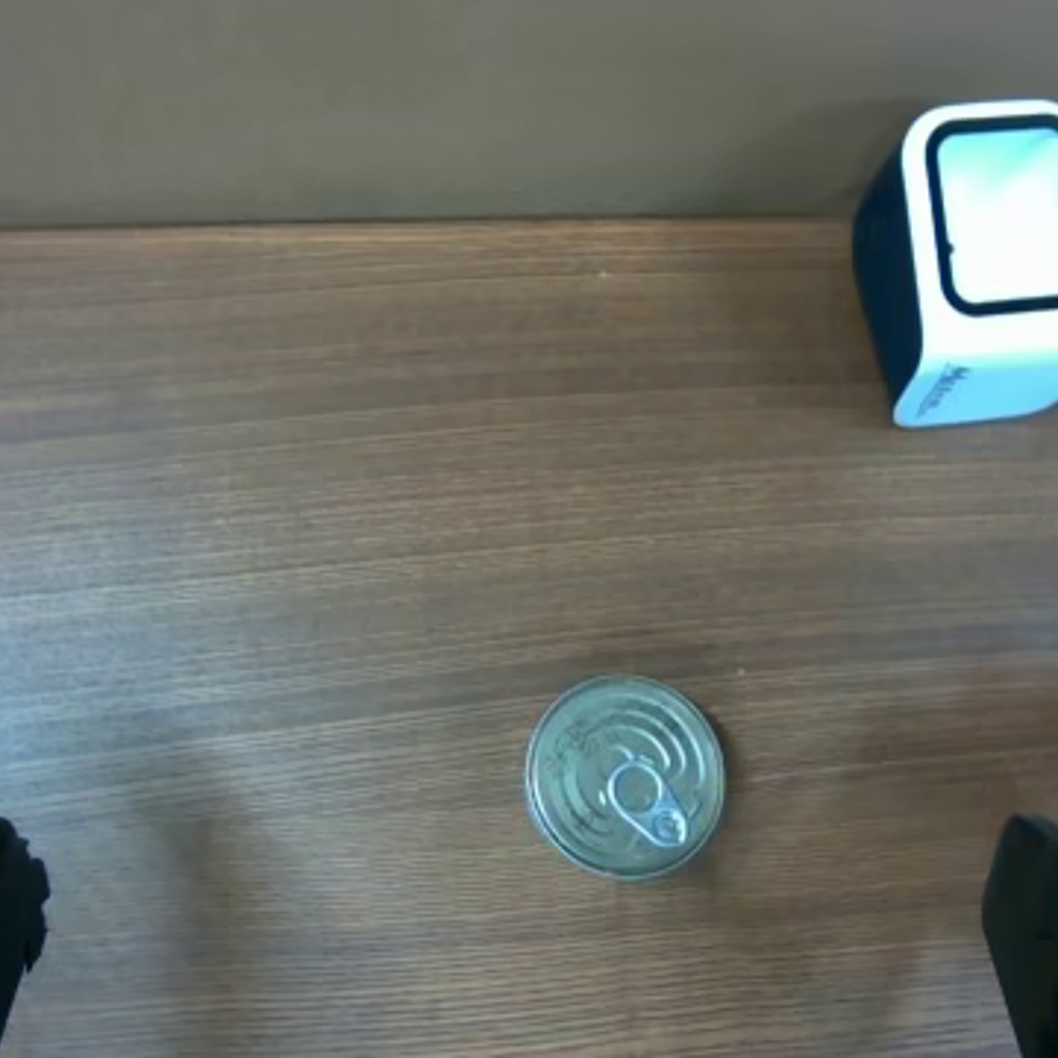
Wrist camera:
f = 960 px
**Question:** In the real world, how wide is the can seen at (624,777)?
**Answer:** 7.5 centimeters.

